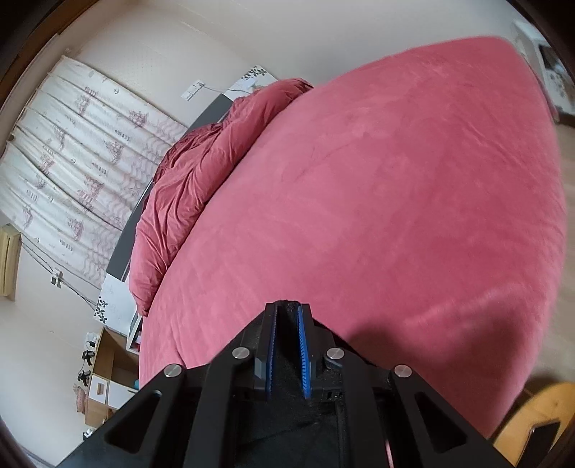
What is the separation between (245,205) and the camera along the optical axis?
61.8 cm

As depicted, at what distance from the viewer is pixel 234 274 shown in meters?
0.458

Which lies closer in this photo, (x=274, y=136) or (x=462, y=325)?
(x=462, y=325)

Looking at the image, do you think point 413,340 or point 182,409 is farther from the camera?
point 413,340

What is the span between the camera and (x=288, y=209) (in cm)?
42.7

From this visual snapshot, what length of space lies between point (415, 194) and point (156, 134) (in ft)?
6.384

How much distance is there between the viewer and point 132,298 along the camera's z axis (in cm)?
163.9

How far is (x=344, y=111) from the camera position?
1.566 feet

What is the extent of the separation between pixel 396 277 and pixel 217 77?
223.2 centimetres

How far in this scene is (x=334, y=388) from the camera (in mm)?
65

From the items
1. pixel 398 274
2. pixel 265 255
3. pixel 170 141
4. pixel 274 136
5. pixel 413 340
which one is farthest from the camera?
pixel 170 141

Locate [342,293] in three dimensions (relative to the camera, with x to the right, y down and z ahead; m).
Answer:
(0.066, 0.050, 0.248)

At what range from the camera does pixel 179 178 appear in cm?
117.6

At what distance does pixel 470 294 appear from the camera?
5.48 inches

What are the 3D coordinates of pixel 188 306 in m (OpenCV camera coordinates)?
(-0.285, 0.163, 0.588)

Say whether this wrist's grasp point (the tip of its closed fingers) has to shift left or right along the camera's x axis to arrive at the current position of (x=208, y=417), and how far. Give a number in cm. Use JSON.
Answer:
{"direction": "left", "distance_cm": 2.3}

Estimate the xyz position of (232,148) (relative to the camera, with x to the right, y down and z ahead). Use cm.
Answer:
(-26.7, -51.1, 100.7)

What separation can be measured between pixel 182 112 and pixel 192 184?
1061mm

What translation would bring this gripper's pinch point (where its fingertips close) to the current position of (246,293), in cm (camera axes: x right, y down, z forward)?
(-7.1, 4.1, 25.9)

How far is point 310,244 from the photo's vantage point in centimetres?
32.9

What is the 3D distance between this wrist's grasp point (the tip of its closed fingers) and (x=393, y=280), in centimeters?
13.5

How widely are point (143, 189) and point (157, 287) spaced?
98.0 cm

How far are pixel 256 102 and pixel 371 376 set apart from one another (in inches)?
50.70

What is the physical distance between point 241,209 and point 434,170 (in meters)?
0.520

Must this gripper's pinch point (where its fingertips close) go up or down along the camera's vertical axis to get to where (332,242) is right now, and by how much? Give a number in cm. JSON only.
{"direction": "up", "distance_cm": 4.8}

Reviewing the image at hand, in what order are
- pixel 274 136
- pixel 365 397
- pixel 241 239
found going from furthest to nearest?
1. pixel 274 136
2. pixel 241 239
3. pixel 365 397

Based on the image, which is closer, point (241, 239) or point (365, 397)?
point (365, 397)
